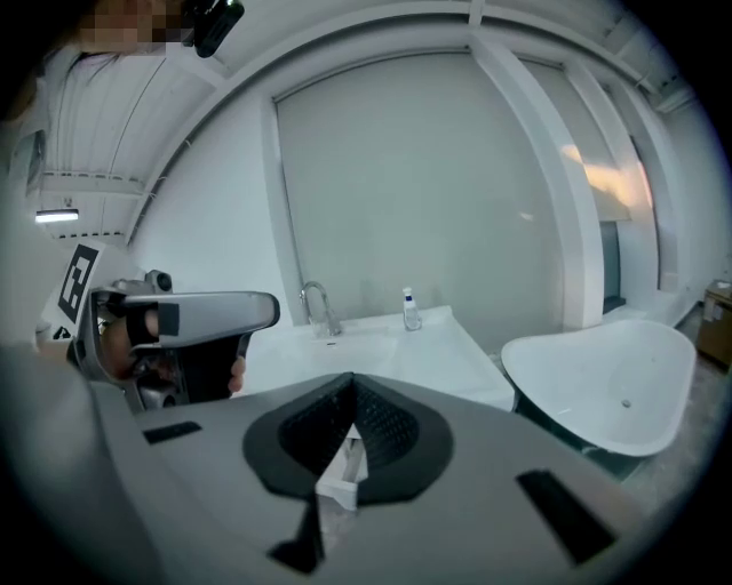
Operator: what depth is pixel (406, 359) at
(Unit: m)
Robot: 0.457 metres
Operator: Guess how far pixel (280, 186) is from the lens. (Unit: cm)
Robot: 88.8 centimetres
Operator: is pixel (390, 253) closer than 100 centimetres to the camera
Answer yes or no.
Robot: Yes
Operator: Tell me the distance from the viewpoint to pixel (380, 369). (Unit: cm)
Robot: 59.8 centimetres
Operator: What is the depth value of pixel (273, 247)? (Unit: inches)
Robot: 32.0 inches
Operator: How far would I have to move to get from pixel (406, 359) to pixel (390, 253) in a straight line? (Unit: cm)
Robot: 53.6 centimetres
